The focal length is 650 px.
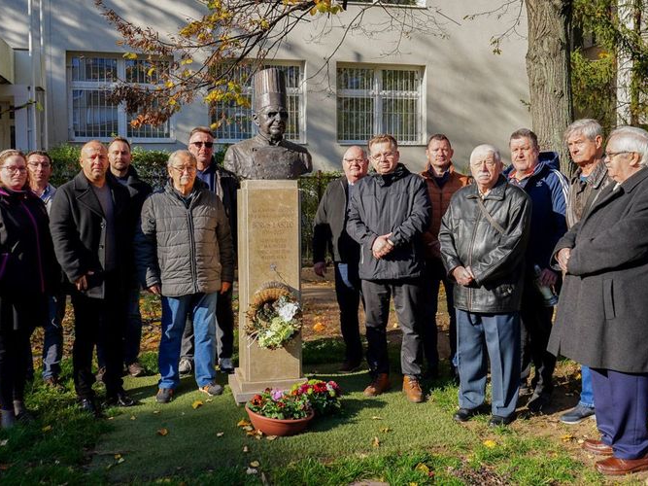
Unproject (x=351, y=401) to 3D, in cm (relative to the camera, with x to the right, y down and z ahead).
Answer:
(22, 127, 521)

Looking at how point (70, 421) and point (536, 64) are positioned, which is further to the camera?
point (536, 64)

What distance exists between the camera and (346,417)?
4.87m

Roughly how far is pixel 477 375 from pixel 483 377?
0.20 feet

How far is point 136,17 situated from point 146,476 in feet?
41.4

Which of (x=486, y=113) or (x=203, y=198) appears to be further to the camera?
(x=486, y=113)

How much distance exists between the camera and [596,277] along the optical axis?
3.86m

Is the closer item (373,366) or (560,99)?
(373,366)

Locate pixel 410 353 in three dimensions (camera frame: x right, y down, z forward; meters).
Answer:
(0.70, 0.89, 5.27)

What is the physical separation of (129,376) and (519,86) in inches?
549

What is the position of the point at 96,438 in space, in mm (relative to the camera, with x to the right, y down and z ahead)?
(-1586, 1366, 4530)

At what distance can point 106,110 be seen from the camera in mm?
14403

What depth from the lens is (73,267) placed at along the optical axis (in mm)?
4772

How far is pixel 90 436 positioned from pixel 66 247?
1.37 m

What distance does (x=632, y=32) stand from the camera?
11512 mm

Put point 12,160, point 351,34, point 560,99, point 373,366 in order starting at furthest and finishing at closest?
point 351,34 > point 560,99 > point 373,366 > point 12,160

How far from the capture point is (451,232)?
474cm

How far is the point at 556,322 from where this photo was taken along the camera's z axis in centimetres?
418

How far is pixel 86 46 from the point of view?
1412 cm

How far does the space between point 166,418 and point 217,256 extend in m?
1.32

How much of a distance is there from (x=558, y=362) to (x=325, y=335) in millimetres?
2648

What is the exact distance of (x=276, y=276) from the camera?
5203 mm

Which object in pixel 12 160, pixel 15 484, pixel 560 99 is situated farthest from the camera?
pixel 560 99
